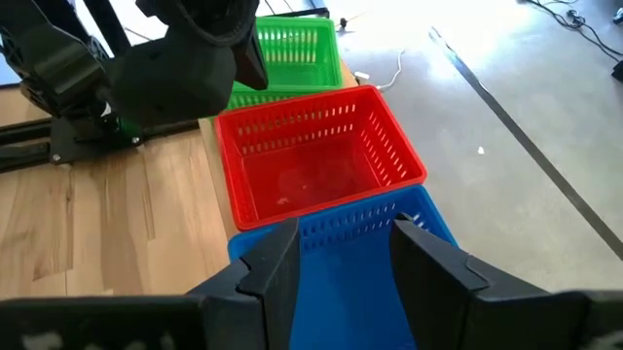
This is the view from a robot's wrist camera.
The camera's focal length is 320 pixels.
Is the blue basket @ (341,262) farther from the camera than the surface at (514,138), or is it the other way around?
The farther one is the surface at (514,138).

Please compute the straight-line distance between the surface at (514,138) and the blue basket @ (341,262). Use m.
Looks like 1.879 meters.

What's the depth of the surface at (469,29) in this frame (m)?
I'd estimate 2.330 meters.

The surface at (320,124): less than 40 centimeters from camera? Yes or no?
Yes.

